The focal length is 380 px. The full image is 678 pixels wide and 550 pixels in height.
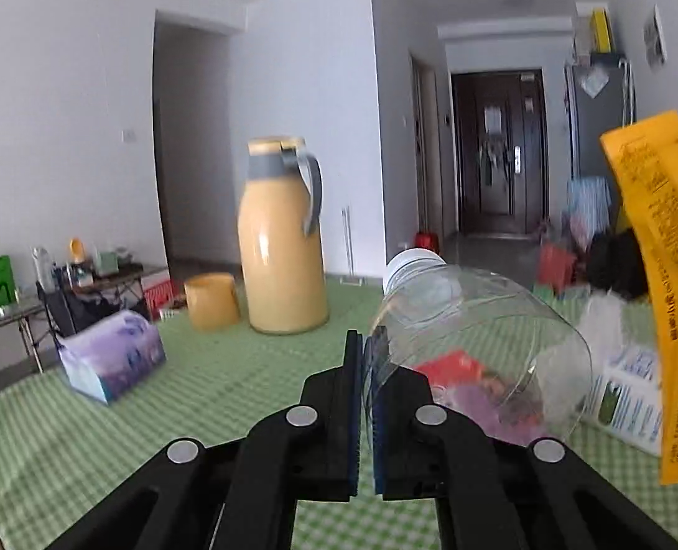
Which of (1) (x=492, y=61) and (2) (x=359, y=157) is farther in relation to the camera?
(1) (x=492, y=61)

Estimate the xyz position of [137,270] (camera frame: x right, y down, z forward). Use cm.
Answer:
(-122.9, -1.0, 210.4)

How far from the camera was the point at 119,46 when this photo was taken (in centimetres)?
205.8

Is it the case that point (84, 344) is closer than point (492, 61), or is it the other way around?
point (84, 344)

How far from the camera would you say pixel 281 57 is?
294.8 centimetres

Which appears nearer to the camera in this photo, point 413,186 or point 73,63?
point 73,63

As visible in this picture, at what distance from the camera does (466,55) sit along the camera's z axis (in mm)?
4137

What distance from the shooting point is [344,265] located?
320.0 centimetres

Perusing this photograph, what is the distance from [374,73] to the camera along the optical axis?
259.9 cm

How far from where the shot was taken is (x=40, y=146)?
5.685 feet

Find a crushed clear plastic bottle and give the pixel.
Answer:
(468,325)

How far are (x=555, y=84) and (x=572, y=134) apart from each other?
1.94 metres

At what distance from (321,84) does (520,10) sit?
8.173 ft

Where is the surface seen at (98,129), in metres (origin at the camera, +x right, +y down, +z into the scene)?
(-1.657, -0.942, 2.094)

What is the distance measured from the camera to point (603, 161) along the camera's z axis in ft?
7.75

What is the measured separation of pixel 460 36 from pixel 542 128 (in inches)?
60.42

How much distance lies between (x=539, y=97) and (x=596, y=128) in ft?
6.39

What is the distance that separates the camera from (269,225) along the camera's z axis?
0.56 metres
